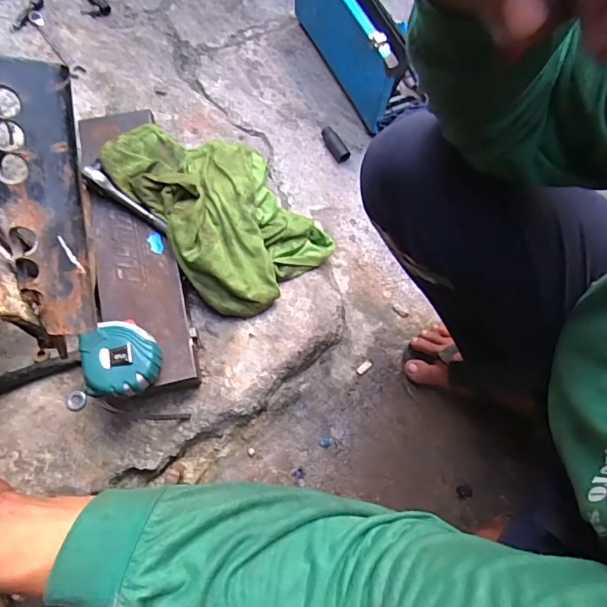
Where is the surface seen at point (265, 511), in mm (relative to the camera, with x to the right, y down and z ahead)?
(-25, 137, 311)

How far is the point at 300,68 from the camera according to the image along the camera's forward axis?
905 mm

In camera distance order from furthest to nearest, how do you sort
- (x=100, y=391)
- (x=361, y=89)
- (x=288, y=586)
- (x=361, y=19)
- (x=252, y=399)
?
1. (x=361, y=89)
2. (x=361, y=19)
3. (x=252, y=399)
4. (x=100, y=391)
5. (x=288, y=586)

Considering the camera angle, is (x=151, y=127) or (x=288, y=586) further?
(x=151, y=127)

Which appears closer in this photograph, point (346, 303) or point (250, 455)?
point (250, 455)

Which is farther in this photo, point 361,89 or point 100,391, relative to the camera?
point 361,89

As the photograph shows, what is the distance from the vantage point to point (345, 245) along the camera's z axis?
776 millimetres

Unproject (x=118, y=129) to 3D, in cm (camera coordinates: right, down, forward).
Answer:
(-27.6, -25.9, 70.6)

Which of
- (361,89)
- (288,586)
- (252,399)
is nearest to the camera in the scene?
(288,586)

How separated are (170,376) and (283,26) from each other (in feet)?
2.469

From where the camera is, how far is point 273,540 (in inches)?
11.49

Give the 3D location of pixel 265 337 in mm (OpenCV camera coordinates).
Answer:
(-54, 48, 672)

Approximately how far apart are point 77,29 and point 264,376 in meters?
0.748

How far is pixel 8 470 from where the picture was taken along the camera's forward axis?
59.9 centimetres

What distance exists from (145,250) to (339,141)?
38.7cm

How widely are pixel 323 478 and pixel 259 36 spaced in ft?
2.715

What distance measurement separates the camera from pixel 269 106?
2.839ft

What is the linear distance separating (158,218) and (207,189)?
0.260 feet

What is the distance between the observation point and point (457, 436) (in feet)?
2.267

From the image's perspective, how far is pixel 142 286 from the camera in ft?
2.091

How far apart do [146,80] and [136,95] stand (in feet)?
0.128

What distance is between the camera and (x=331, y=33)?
2.748 ft

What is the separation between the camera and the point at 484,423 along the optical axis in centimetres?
70.1
